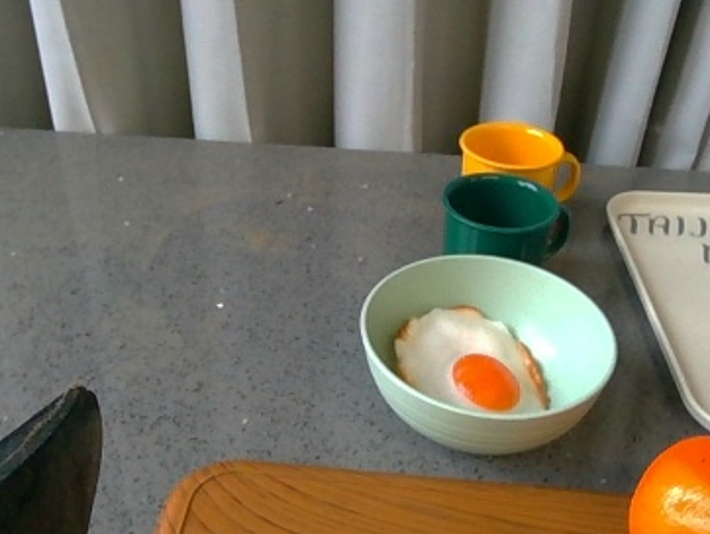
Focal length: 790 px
which way does the fried egg need to move to get to the orange @ (685, 523)? left or right?
Answer:
right
is the orange @ (685, 523) down or up from the fried egg in the photo? one word answer
Answer:
down
